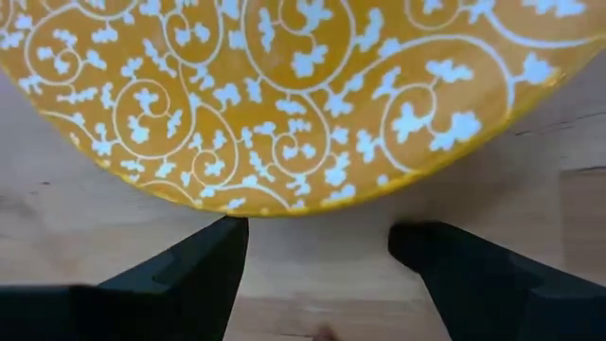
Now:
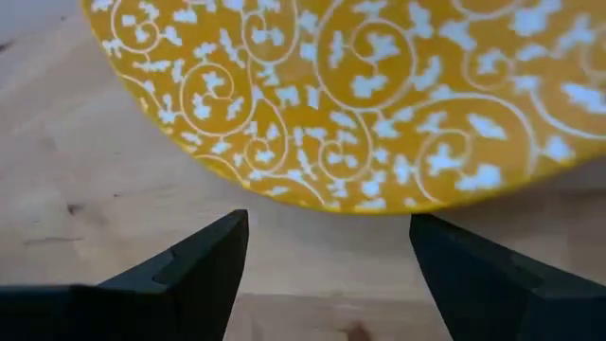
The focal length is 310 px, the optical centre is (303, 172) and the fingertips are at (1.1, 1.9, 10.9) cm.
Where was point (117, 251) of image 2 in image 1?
[50, 248]
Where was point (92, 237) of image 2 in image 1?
[18, 232]
